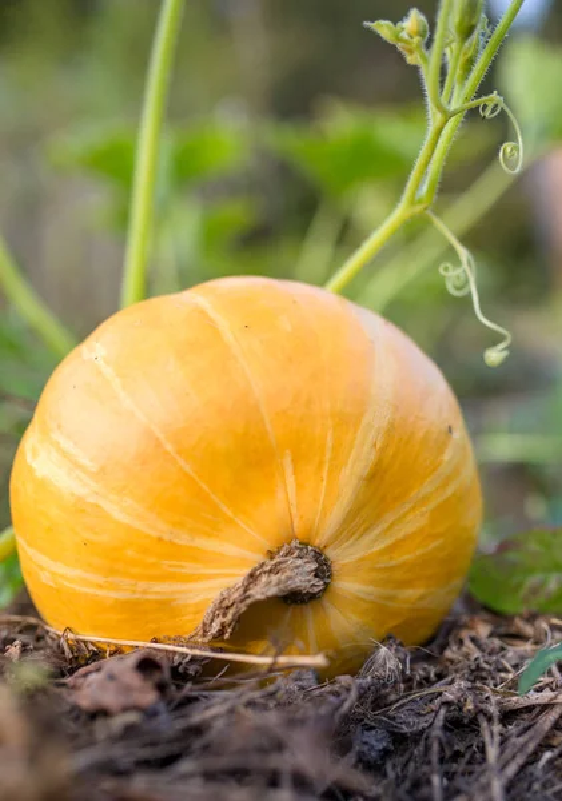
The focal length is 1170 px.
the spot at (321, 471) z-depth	56.7 centimeters
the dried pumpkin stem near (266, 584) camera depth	53.5 centimeters
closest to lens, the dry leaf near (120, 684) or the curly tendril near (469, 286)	the dry leaf
